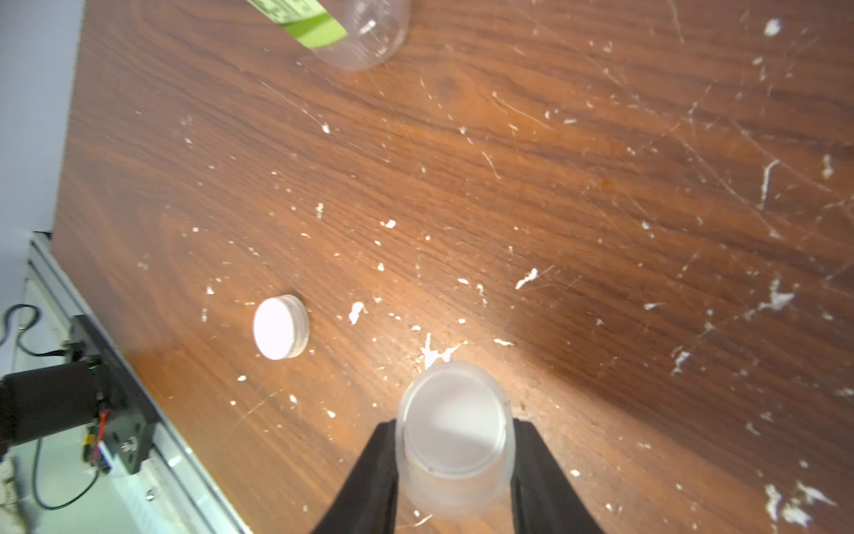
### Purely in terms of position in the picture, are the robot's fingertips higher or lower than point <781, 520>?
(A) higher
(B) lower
A

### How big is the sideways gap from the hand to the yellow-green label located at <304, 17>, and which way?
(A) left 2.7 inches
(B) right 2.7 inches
A

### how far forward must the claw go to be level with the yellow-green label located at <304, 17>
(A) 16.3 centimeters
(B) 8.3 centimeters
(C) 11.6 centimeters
C

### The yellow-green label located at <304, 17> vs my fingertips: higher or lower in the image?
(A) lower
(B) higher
B

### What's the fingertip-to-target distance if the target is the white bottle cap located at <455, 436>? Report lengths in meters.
0.012 meters

